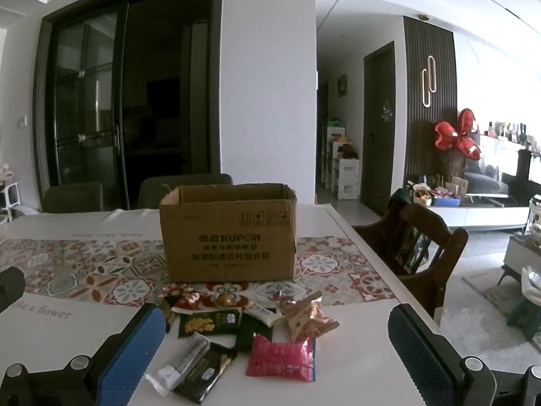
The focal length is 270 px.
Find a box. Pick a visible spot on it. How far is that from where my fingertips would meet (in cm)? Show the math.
Where the fingertips would meet: at (279, 298), depth ≈ 12.9 cm
Box: at (224, 233), depth ≈ 44.5 cm
Forward = object depth − fingertip depth = 44.5 − 12.9 = 31.6 cm
Right of the fingertips ≈ -8.7 cm
Down from the fingertips ≈ -2.1 cm
Straight-line distance = √(forward² + right² + down²) = √(31.6² + (-8.7)² + (-2.1)²) = 32.8 cm
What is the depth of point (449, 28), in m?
1.967
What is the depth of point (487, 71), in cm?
215.3
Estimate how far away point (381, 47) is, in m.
2.603
